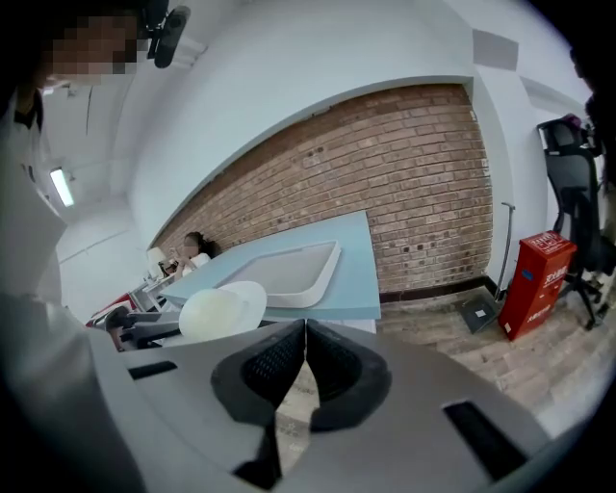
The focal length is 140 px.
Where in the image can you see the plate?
[223, 310]

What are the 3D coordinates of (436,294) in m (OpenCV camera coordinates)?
(0.962, 0.357, 0.851)

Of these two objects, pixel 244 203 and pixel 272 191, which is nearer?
pixel 272 191

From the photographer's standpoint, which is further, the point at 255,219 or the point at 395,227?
the point at 255,219

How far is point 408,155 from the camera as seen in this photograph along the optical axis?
66.0 cm

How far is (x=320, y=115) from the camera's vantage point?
28.72 inches

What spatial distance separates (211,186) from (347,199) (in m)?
1.289

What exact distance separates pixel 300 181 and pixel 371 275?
0.873m

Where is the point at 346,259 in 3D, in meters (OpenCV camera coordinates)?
(0.092, 0.031, 0.335)

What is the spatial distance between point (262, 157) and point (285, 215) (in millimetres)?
475

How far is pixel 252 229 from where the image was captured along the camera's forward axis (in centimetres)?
123.8

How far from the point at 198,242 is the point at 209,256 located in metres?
0.190

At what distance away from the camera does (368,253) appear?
0.321 metres

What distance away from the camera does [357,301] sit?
0.200 m

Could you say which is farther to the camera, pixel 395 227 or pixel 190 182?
pixel 190 182

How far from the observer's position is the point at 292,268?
13.91 inches

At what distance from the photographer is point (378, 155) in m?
0.723

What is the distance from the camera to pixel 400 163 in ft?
2.276
